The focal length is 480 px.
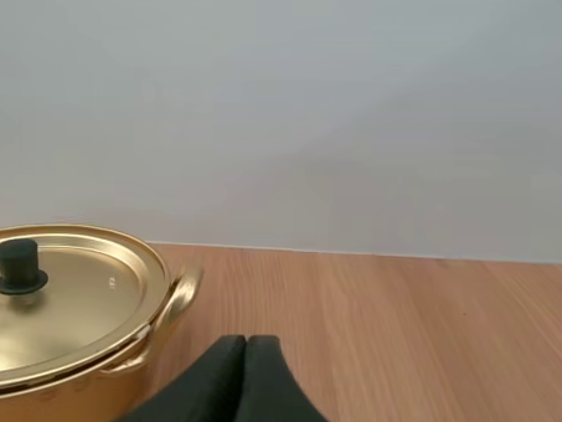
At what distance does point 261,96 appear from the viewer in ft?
1.455

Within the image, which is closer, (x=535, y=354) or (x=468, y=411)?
(x=468, y=411)

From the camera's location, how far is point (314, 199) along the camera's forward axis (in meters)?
0.484

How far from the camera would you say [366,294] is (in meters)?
0.436

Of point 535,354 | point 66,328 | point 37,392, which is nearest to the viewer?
point 37,392

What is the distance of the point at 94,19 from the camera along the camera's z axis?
1.362 feet

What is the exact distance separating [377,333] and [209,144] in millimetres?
230

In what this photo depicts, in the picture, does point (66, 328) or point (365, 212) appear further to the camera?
point (365, 212)

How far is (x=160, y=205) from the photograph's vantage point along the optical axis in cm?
48.3

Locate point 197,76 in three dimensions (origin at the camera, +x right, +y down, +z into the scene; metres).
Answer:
(-0.073, -0.119, 0.435)

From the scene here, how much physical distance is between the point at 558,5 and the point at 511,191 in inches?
6.86

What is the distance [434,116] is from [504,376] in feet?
0.786

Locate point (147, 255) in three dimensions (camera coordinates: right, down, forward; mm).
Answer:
(-90, 30, 327)

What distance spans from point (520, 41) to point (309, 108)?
198 mm

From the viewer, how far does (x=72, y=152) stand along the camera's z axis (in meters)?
0.461

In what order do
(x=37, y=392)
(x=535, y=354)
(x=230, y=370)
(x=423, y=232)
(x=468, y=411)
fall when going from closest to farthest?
(x=230, y=370) < (x=37, y=392) < (x=468, y=411) < (x=535, y=354) < (x=423, y=232)

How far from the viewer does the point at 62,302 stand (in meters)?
0.272

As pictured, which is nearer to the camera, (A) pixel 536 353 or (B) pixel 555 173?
(A) pixel 536 353

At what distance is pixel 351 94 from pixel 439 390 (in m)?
0.263

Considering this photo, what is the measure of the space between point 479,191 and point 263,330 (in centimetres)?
26.6

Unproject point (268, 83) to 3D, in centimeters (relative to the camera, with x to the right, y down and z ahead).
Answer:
(-1.1, -11.3, 43.9)

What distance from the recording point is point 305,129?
1.497 ft

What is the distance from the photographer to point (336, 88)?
1.448 ft
